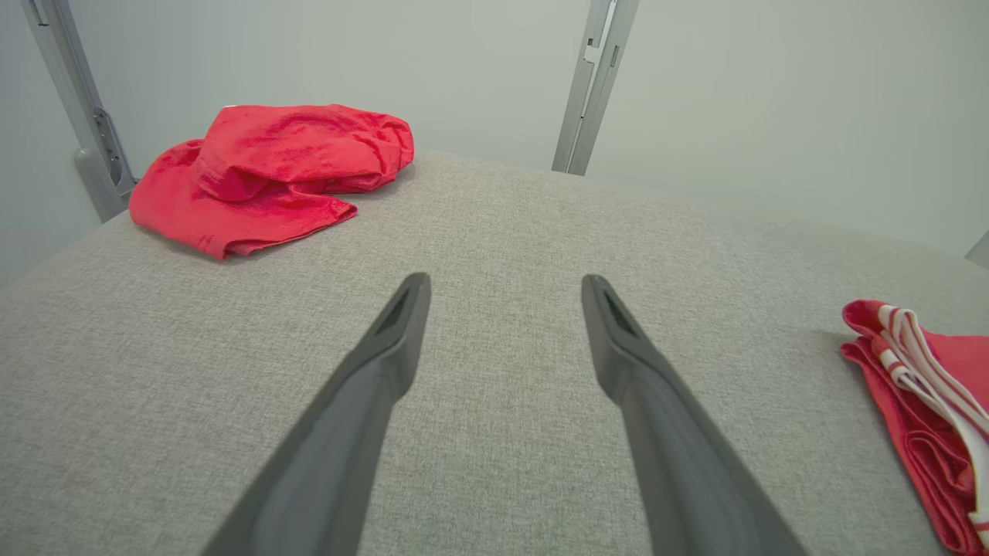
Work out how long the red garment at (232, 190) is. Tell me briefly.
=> Probably 24.9 centimeters.
